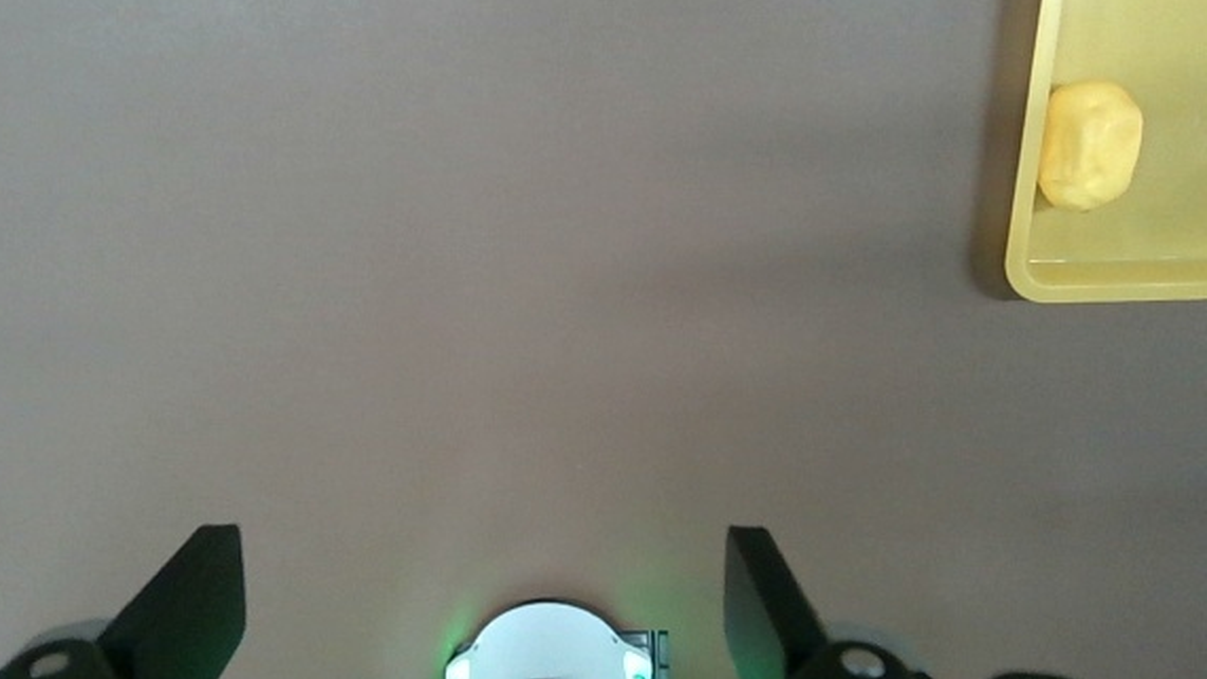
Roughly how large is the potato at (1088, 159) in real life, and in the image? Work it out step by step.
Actual span ≈ 9.1 cm
Endpoints: (1081, 211), (1100, 81)
Span in pixels = √((1100 - 1081)² + (211 - 81)²) = 131 px
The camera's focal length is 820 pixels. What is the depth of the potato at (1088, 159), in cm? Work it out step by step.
Depth = focal length × actual span / span in pixels = 820 × 9.1 / 131 = 57.0 cm
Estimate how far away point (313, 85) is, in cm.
60.7
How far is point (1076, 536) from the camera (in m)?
0.69
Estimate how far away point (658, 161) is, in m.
0.61
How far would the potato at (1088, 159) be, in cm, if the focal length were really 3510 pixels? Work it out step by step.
Depth = focal length × actual span / span in pixels = 3510 × 9.1 / 131 = 243.8 cm
